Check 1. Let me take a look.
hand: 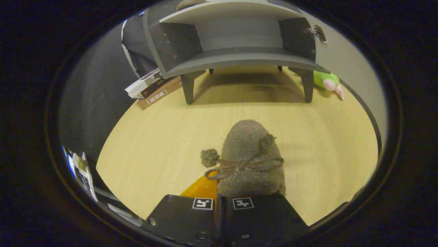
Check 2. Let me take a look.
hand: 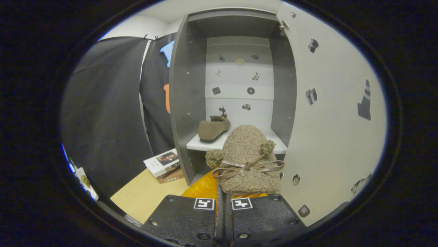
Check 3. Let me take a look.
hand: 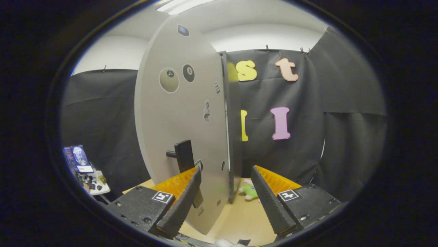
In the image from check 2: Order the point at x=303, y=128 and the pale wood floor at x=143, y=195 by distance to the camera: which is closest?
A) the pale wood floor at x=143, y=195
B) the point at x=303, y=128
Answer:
B
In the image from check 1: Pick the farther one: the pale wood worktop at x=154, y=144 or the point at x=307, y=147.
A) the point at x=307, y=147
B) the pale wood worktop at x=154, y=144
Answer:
B
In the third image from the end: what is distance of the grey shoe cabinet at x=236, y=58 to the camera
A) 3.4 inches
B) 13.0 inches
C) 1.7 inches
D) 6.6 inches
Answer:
D
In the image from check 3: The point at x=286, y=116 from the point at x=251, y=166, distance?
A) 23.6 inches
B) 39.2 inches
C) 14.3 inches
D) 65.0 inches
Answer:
A
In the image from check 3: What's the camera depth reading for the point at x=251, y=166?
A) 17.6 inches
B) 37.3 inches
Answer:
B
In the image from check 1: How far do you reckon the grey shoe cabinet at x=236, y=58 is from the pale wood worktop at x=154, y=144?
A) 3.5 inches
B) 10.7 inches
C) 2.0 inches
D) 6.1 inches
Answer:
B
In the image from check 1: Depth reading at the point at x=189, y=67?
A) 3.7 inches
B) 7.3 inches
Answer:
B
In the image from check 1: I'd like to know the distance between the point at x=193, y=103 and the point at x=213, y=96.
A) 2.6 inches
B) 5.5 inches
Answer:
A
